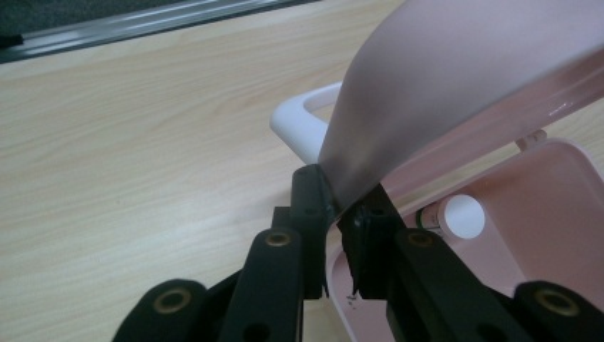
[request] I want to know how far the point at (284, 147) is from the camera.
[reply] 13.2 inches
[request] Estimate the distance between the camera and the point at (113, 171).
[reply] 12.1 inches
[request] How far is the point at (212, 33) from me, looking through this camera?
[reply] 14.1 inches
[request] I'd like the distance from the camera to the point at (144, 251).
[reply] 11.5 inches
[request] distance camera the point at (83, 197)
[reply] 11.7 inches
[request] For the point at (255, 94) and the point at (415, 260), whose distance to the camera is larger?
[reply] the point at (255, 94)
